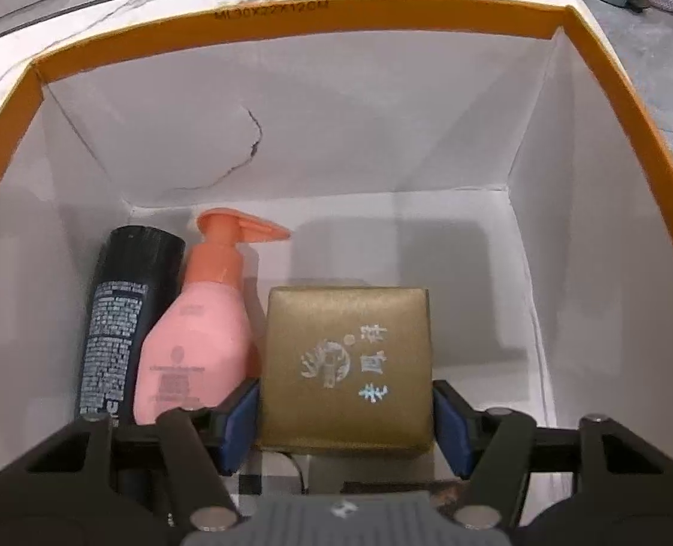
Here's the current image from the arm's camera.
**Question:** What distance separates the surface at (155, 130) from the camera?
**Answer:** 0.179 m

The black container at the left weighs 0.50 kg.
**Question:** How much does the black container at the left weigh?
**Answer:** 0.50 kg

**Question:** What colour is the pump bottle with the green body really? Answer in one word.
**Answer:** Pink

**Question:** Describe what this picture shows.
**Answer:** A gripper holds a small gold box with silvery writing inside an open box with a white interior, next to a pink pump bottle and a black container.

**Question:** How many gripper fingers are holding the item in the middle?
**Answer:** Two fingers

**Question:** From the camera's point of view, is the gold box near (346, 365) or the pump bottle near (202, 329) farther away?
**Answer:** The pump bottle

